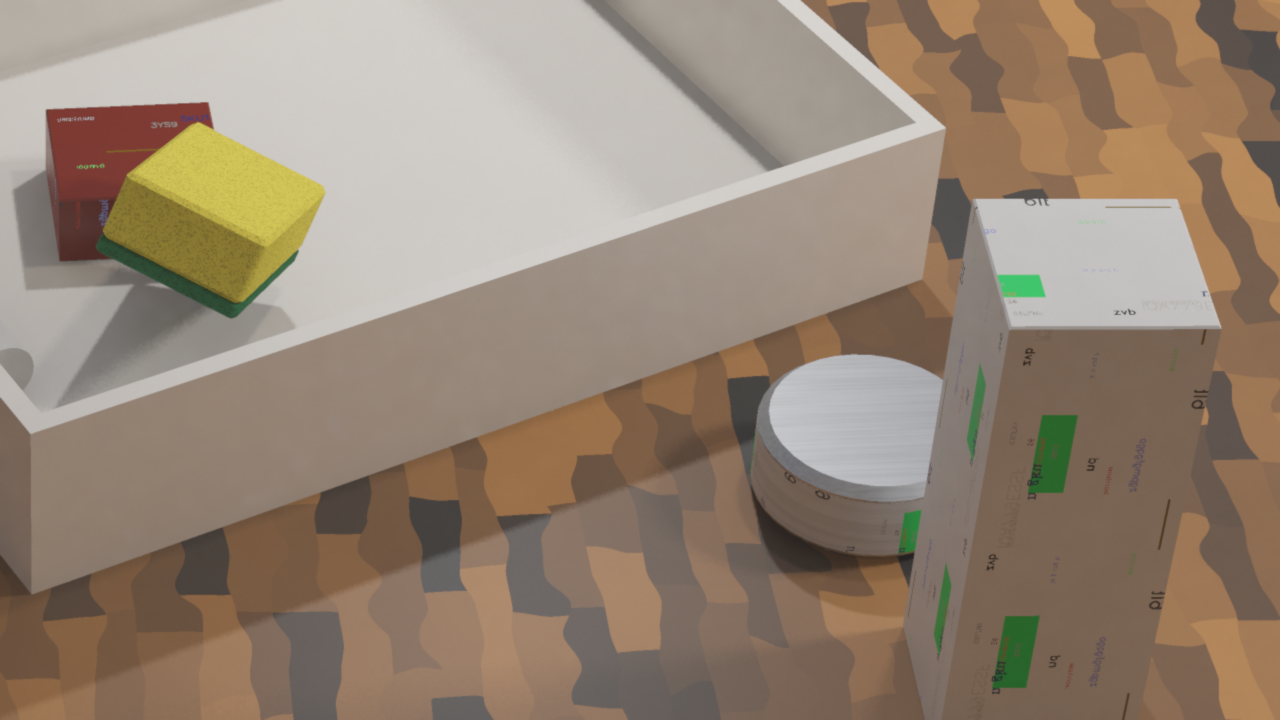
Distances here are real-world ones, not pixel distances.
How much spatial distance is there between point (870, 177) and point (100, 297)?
0.30 m

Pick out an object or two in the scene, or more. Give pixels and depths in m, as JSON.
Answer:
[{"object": "can", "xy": [847, 453], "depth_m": 1.585}, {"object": "sponge", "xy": [211, 219], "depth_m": 1.581}]

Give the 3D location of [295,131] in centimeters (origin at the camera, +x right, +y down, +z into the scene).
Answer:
(-14.2, -9.4, 176.9)

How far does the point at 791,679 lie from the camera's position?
1539mm

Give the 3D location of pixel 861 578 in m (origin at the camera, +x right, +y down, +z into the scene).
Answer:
(0.082, 0.081, 1.585)

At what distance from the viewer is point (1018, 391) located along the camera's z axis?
4.617 ft

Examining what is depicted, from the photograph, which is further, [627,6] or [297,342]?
[627,6]

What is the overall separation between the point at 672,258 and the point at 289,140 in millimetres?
209

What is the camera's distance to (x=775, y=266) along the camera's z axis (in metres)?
1.67

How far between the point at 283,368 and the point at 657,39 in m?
0.35

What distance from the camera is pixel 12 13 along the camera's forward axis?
1.77 meters

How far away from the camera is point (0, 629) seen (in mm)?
1525

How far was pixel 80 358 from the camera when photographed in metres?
1.64

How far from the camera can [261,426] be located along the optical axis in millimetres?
1558

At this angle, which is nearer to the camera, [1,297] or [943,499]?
[943,499]

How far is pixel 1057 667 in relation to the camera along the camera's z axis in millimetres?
1489

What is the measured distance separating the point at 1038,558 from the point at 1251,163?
40.7cm

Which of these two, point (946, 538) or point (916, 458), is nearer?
point (946, 538)
